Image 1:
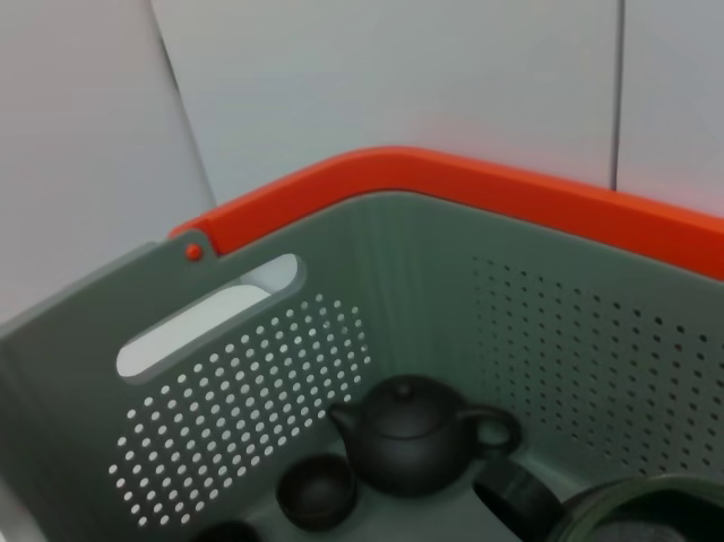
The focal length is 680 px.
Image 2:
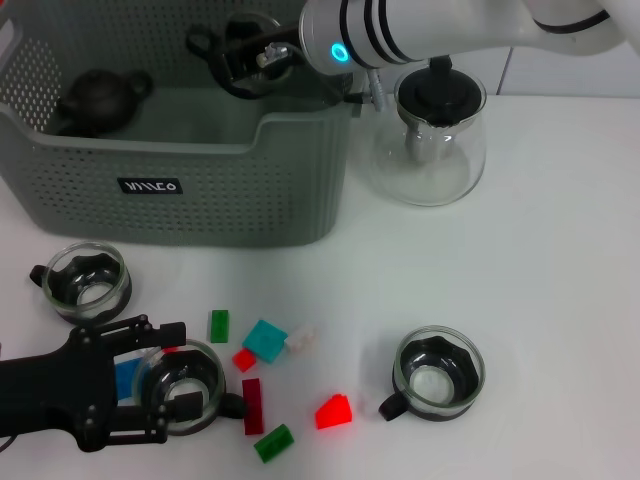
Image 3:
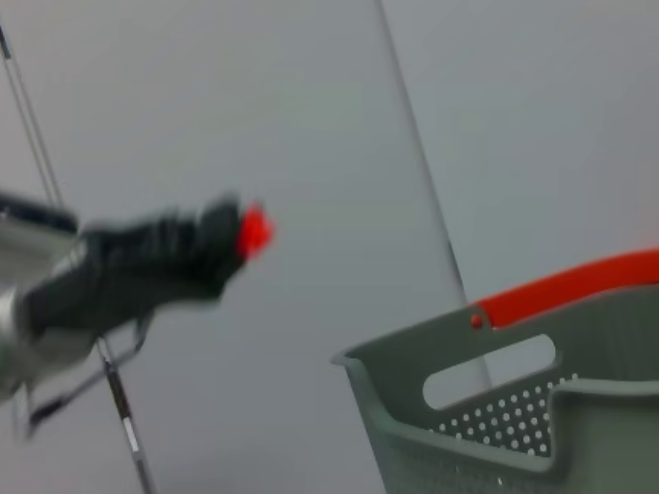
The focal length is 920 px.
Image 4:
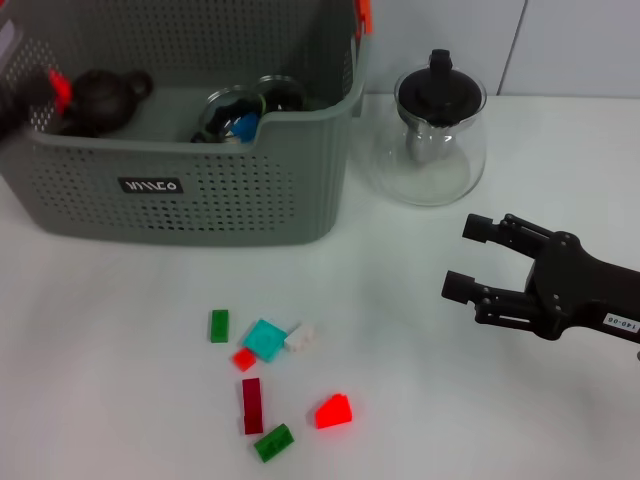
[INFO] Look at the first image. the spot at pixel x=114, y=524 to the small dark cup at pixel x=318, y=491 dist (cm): 12.0
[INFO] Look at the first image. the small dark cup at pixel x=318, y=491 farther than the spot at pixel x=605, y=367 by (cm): 7.6
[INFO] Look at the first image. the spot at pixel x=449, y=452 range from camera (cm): 41.1
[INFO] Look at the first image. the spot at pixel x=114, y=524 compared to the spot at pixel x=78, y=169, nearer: spot at pixel x=114, y=524
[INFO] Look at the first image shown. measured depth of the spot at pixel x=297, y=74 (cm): 46.1
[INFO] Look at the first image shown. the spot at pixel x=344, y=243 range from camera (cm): 40.3
